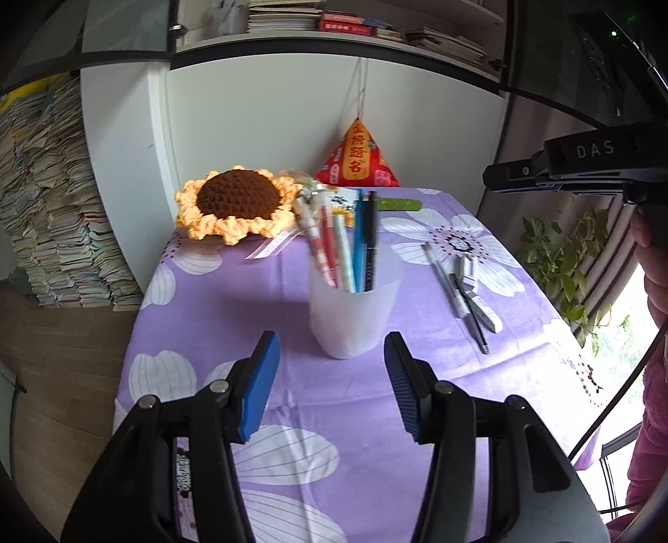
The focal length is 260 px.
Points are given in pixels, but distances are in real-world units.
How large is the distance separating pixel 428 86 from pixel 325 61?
1.007 feet

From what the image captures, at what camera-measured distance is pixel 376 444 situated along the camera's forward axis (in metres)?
0.17

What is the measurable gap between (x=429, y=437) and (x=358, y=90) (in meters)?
0.72

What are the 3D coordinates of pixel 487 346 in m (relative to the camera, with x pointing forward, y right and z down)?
(0.248, 0.173, 0.084)

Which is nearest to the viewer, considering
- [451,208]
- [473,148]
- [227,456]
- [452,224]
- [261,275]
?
[227,456]

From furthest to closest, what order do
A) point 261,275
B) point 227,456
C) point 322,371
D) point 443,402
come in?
point 261,275
point 322,371
point 443,402
point 227,456

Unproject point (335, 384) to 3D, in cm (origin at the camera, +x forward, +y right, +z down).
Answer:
(21.5, -0.1, 10.0)

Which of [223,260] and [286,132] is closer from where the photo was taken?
[223,260]

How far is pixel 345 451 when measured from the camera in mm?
169

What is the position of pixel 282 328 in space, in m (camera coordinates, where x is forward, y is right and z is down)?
(0.257, -0.055, 0.057)

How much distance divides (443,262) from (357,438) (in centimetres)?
27.7

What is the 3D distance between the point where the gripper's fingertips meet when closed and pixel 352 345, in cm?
9.7

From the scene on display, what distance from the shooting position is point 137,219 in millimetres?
569

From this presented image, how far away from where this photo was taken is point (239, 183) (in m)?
0.34

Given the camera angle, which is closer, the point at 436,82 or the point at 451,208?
the point at 451,208

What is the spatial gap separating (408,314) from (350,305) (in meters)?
0.13

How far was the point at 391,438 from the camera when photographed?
0.18 metres

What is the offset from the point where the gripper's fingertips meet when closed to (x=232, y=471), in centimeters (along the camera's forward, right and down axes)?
(-8.4, -2.6, 1.5)

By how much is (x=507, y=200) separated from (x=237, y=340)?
99.8 centimetres

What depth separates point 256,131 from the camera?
22.56 inches

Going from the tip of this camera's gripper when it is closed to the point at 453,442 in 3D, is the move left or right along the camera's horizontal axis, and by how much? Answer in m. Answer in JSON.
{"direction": "right", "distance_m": 0.031}

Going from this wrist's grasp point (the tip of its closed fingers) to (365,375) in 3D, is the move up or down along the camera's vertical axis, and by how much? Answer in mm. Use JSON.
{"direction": "down", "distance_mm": 60}

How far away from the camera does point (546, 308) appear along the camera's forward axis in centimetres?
29.8

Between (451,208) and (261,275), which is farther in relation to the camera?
(451,208)

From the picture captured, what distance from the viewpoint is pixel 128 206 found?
53.4 cm

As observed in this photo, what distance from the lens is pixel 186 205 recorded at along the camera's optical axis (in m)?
0.33

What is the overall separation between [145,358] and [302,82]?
0.66m
